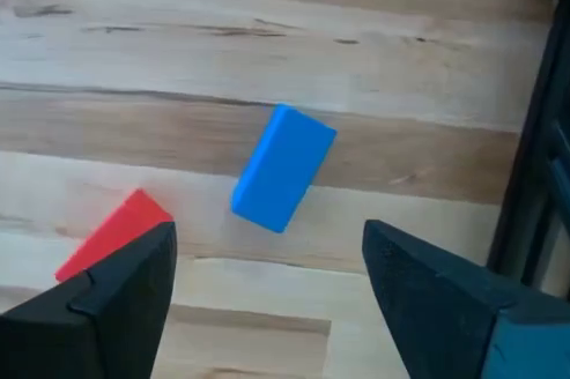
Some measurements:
Operator: To slide the red block at pixel (140, 213) to the nearest side edge of the photo, which way should it move, left or right?
Robot: Left.
Operator: When passing the red block at pixel (140, 213) over to the blue block at pixel (296, 140), does the object travel rightward in the photo?
Robot: Yes.
